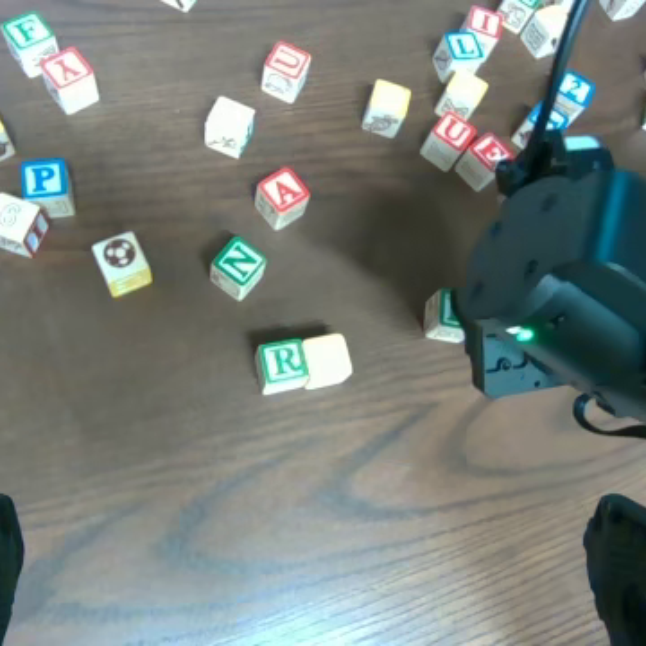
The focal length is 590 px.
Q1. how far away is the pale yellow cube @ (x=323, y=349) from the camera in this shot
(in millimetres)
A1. 403 millimetres

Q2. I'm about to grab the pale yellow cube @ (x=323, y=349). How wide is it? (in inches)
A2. 1.2 inches

